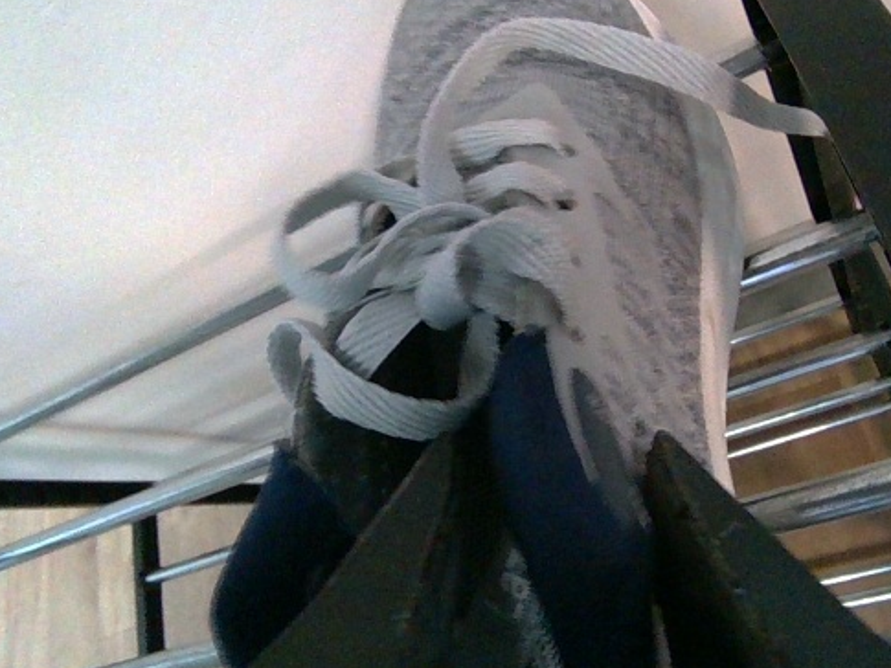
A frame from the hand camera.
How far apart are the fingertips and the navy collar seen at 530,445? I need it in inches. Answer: 0.8 inches
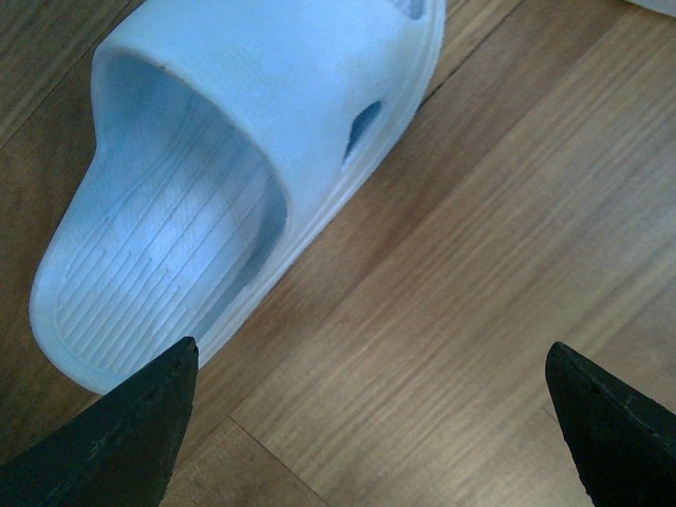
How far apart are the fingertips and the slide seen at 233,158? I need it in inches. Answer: 4.3 inches
